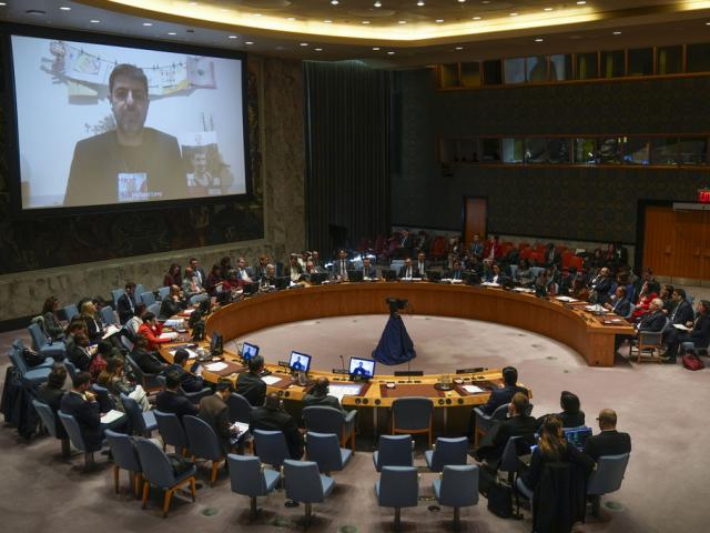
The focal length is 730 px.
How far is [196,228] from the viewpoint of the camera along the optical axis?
17438mm

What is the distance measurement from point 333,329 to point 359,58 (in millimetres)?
8203

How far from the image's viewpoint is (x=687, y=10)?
41.8 feet

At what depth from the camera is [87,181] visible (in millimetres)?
14578

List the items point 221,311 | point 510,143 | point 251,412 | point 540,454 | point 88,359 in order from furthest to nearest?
point 510,143 → point 221,311 → point 88,359 → point 251,412 → point 540,454

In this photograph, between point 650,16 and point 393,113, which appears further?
point 393,113

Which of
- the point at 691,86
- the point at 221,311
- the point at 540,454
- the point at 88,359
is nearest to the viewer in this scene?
the point at 540,454

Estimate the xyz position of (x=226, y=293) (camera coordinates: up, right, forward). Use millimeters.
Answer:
(-486, -2292, 12992)

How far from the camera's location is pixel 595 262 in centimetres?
1717

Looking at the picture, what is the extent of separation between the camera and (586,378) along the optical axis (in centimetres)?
1098

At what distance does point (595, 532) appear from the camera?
6.54 meters

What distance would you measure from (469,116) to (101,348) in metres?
14.9

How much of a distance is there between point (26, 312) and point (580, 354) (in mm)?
10259

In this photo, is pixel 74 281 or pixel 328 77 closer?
pixel 74 281

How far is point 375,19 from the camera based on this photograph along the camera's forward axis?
49.9 ft

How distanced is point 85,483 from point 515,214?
15551 mm

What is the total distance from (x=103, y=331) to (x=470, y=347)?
6203mm

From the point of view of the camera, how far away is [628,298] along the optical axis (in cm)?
1355

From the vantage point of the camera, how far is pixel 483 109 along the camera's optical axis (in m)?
21.0

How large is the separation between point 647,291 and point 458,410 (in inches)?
242

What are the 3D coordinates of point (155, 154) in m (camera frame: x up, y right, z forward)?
(2.44, -4.35, 15.87)

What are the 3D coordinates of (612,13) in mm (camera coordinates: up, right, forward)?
(4759, 4864, 13695)

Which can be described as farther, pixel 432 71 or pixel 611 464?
pixel 432 71
